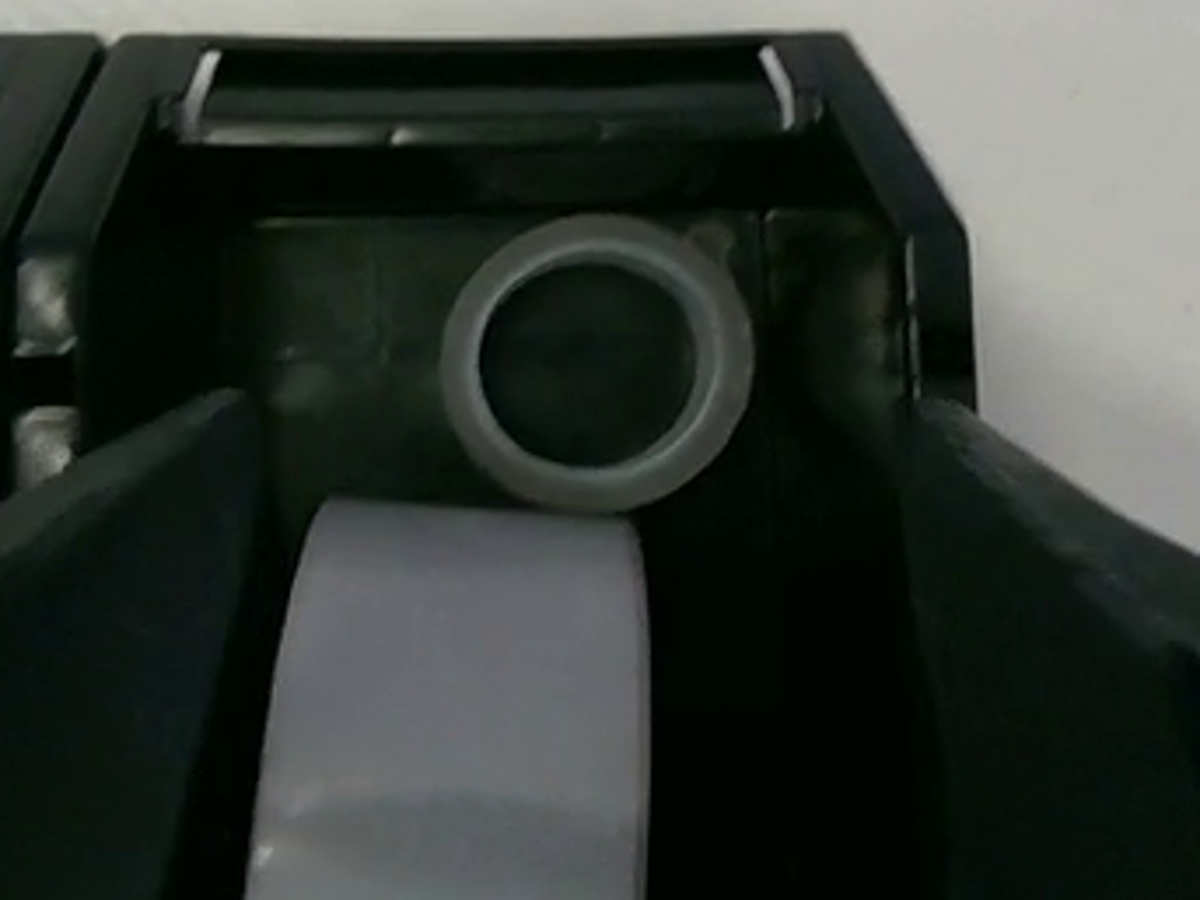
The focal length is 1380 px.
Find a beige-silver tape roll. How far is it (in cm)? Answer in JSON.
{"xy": [449, 807], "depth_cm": 15.5}
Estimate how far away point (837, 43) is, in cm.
22.1
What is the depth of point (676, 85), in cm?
21.8
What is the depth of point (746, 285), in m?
0.246
